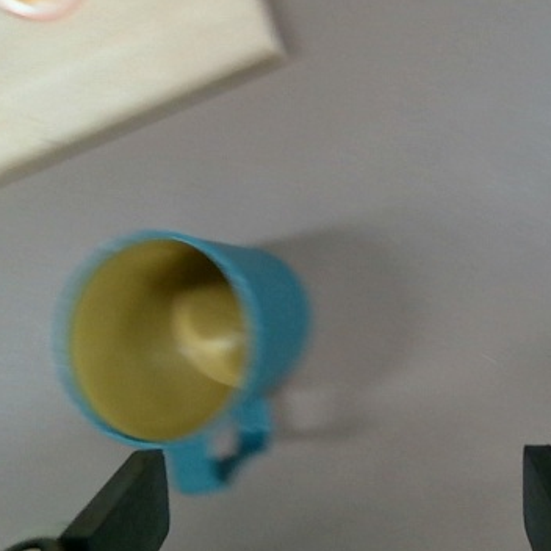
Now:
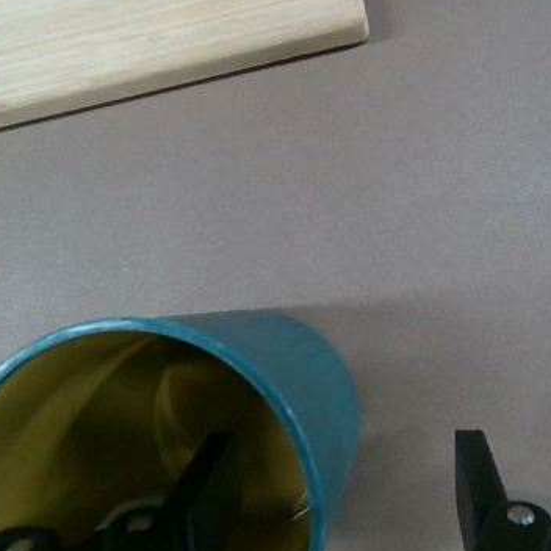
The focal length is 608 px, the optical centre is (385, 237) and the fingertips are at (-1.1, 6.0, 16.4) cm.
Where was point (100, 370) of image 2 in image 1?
[140, 288]
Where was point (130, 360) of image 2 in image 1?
[157, 284]
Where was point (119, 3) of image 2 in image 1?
[116, 64]
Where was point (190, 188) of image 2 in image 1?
[182, 178]
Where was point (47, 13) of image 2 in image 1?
[73, 78]
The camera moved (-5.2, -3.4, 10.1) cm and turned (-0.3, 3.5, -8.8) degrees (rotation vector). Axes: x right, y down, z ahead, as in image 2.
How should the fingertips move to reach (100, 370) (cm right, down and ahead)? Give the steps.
Same point in image 1: (140, 288)
Lens distortion: small
With the camera's turn undone = (140, 288) rotated by (0.3, -3.5, 8.8) degrees = (91, 244)
Shift in y = 244 - 370 = -126 px
Pixels from centre = 244 - 237 = 7 px
Depth = (focal length * move down - pixels from centre * move ahead) / shift = (608 * (-3.4) - 7 * 10.1) / (-126) = (-2067.2 - 70.7) / (-126) = -2137.9 / (-126) = 17.0 cm
Right of the camera = (x - centre x) * depth / focal length = (100 - 385) * 17.0 / 608 = -8.0 cm
Down from the camera = (y - centre y) * depth / focal length = (370 - 237) * 17.0 / 608 = 3.7 cm
From the fingertips = (right, down, depth) - fingertips = (-8.0, 3.7, 17.0) - (-1.1, 6.0, 16.4) = (-6.9, -2.3, 0.6) cm
Between the fingers? no
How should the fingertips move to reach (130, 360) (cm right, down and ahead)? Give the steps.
Same point in image 1: (157, 284)
Lens distortion: small
With the camera's turn undone = (157, 284) rotated by (0.3, -3.5, 8.8) degrees = (109, 243)
Shift in y = 243 - 360 = -117 px
Pixels from centre = 243 - 237 = 6 px
Depth = (focal length * move down - pixels from centre * move ahead) / shift = (608 * (-3.4) - 6 * 10.1) / (-117) = (-2067.2 - 60.6) / (-117) = -2127.8 / (-117) = 18.2 cm
Right of the camera = (x - centre x) * depth / focal length = (130 - 385) * 18.2 / 608 = -7.6 cm
Down from the camera = (y - centre y) * depth / focal length = (360 - 237) * 18.2 / 608 = 3.7 cm
From the fingertips = (right, down, depth) - fingertips = (-7.6, 3.7, 18.2) - (-1.1, 6.0, 16.4) = (-6.5, -2.3, 1.8) cm
Between the fingers? no
